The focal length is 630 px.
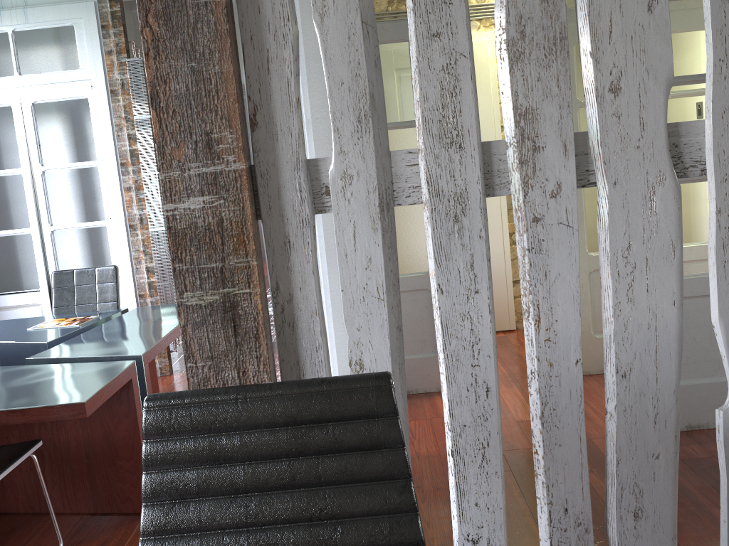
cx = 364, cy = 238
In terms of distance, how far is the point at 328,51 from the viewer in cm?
130

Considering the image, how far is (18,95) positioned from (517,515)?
4.18 meters

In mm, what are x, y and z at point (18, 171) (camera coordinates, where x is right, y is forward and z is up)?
(-2472, 4500, 473)

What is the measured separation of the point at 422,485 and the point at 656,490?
1446 mm

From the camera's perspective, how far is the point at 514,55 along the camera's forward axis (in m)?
1.30

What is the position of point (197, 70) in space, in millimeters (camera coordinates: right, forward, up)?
(-334, 1262, 336)

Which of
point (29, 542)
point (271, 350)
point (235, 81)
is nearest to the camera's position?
point (235, 81)

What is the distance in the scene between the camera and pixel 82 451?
270 centimetres

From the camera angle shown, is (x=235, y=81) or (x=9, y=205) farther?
(x=9, y=205)

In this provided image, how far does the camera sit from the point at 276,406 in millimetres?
1030

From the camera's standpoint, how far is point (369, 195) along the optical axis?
4.37ft

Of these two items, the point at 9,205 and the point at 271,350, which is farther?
the point at 9,205

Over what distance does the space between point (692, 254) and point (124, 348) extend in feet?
10.4

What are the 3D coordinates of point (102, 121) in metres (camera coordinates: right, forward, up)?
(-1.85, 4.45, 0.82)

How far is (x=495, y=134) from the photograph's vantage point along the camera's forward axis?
4.76 m

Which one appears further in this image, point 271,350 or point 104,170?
point 104,170

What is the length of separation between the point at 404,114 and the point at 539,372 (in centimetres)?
247

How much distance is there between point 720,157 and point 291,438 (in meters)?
1.04

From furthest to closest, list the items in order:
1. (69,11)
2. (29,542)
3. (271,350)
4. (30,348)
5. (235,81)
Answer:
(69,11)
(30,348)
(29,542)
(271,350)
(235,81)

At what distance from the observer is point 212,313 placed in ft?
4.31

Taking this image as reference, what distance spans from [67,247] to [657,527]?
4.63m

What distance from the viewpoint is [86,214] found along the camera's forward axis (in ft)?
16.0

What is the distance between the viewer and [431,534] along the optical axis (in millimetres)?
2334
